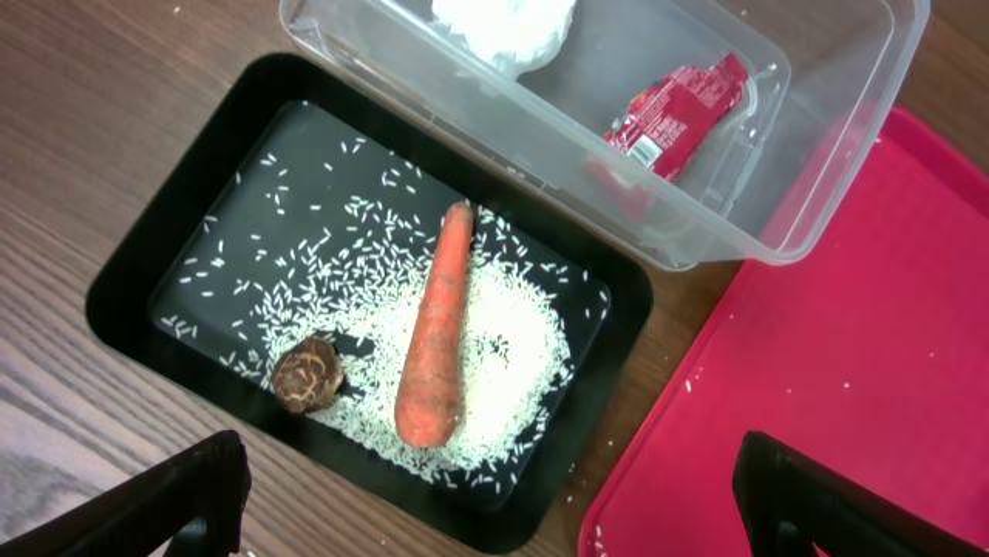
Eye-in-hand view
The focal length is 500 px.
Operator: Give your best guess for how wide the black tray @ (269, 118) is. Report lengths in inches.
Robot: 7.4in
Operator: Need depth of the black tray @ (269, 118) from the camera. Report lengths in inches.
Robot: 12.2in
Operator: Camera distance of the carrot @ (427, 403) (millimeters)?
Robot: 275mm
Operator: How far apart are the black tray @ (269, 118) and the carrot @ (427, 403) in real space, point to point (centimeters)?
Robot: 20.0cm
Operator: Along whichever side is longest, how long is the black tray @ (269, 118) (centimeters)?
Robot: 26.8cm
